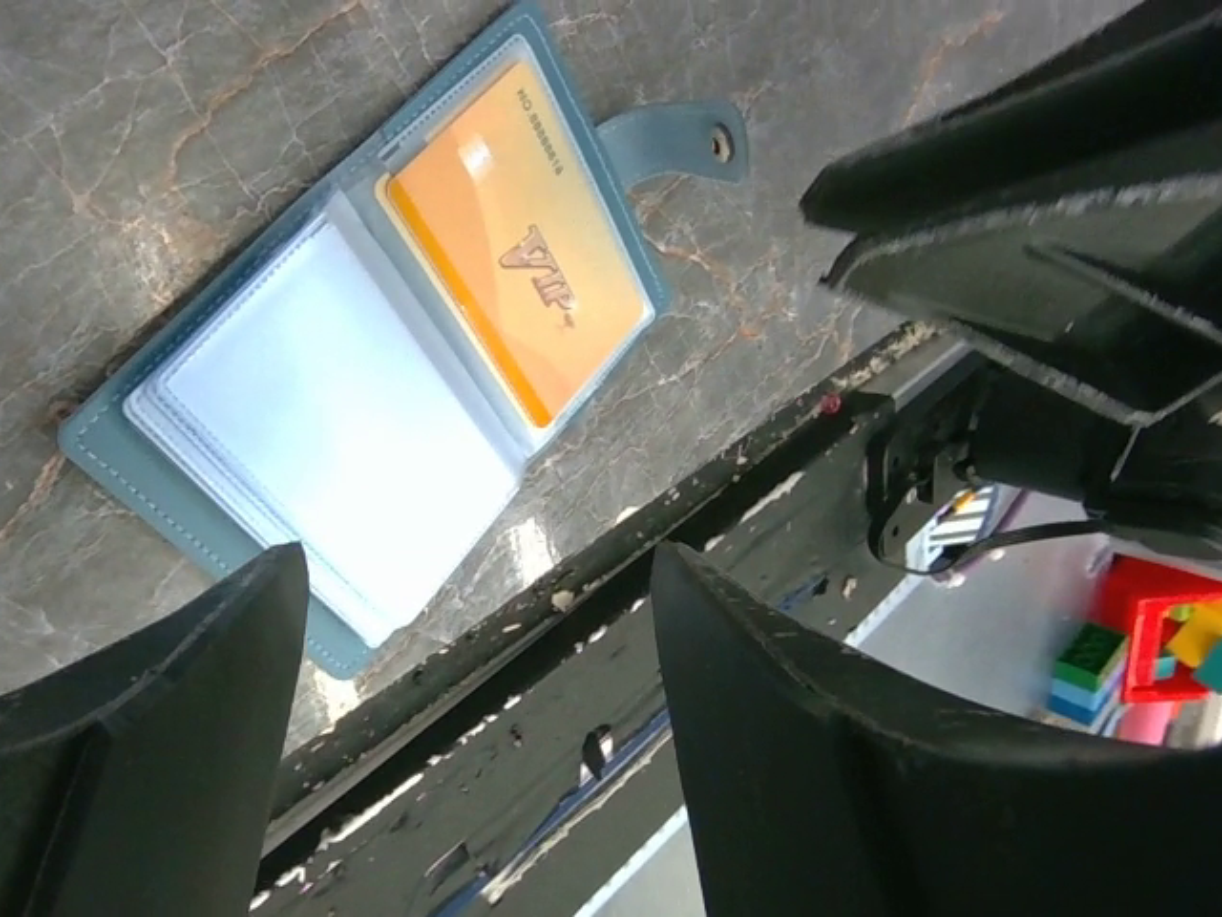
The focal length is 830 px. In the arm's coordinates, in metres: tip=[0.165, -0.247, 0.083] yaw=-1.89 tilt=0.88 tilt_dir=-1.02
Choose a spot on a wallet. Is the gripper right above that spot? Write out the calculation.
Wallet: at (331, 415)
Spot straight below the gripper: (318, 487)
Gap right in the image ≈ 0.004 m
Gap up in the image ≈ 0.017 m
Image right, in the arm's axes = (cos(yaw), sin(yaw)) = (cos(-1.89), sin(-1.89)) = (-0.314, -0.949)
Image up, in the arm's axes = (-sin(yaw), cos(yaw)) = (0.949, -0.314)
Move = gap right * image right + gap up * image up = 0.004 * (-0.314, -0.949) + 0.017 * (0.949, -0.314) = (0.015, -0.009) m
New position = tip + move = (0.165, -0.247) + (0.015, -0.009) = (0.180, -0.256) m
Length of the move = sqrt(0.015^2 + (-0.009)^2) = 0.017 m
Lined up (within 0.02 m)? 0.017 < 0.02, so yes
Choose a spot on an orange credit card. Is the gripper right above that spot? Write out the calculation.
Orange credit card: at (495, 205)
Spot straight below the gripper: (318, 487)
Gap right in the image ≈ 0.054 m
Gap up in the image ≈ 0.065 m
Image right, in the arm's axes = (cos(yaw), sin(yaw)) = (cos(-1.89), sin(-1.89)) = (-0.314, -0.949)
Image up, in the arm's axes = (-sin(yaw), cos(yaw)) = (0.949, -0.314)
Move = gap right * image right + gap up * image up = 0.054 * (-0.314, -0.949) + 0.065 * (0.949, -0.314) = (0.045, -0.072) m
New position = tip + move = (0.165, -0.247) + (0.045, -0.072) = (0.210, -0.319) m
Length of the move = sqrt(0.045^2 + (-0.072)^2) = 0.085 m
Lined up (within 0.02 m)? 0.085 >= 0.02, so no
